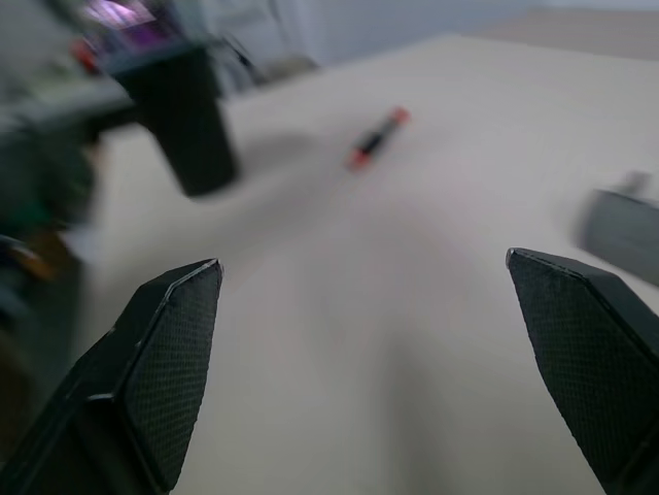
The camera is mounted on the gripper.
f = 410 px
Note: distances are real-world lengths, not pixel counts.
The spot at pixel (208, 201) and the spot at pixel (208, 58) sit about 0.123 metres from each other.
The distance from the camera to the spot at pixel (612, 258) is 0.216 metres.
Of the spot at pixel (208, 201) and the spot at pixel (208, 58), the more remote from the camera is the spot at pixel (208, 201).
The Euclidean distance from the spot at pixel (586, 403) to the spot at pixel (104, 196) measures 0.467 metres.
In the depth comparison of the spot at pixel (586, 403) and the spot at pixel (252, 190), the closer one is the spot at pixel (586, 403).
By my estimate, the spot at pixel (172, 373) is 0.069 metres from the camera.
